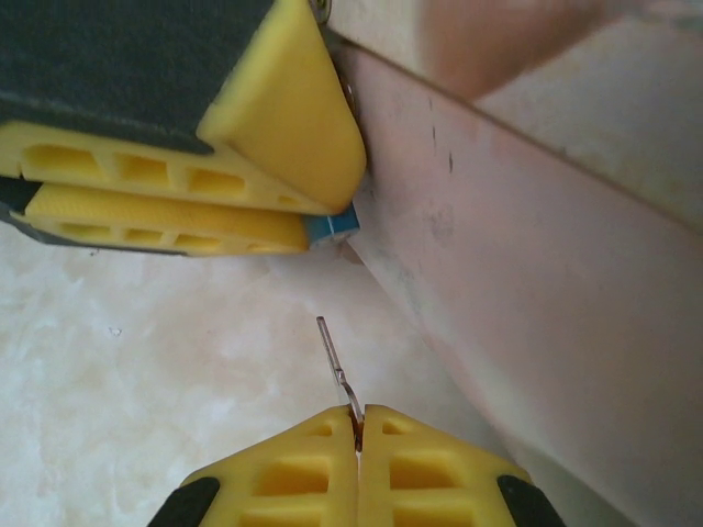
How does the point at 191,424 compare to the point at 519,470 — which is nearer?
the point at 519,470

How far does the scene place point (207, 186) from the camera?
0.079 meters

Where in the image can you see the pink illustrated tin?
(527, 253)

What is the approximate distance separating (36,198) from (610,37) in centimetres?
10.0

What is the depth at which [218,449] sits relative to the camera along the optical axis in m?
0.159

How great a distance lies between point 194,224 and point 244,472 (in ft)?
0.180

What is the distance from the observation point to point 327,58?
0.079 m

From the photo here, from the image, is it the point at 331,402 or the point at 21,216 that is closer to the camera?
the point at 21,216

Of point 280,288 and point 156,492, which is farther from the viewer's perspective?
point 280,288

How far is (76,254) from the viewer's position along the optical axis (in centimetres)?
23.2

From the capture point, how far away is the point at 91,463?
6.49 inches

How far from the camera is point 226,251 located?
11.3 cm

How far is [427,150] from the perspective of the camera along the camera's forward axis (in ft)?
0.255

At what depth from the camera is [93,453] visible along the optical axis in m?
0.167

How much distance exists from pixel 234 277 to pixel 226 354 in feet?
0.126

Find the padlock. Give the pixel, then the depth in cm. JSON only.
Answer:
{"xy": [333, 227], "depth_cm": 9.5}

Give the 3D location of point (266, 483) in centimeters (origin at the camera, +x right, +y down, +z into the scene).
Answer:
(-1.4, 3.5, 7.0)

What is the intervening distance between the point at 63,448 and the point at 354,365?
0.399 ft

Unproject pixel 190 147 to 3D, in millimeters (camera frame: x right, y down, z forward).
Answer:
(-23, -17, 62)

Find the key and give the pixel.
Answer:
(333, 356)
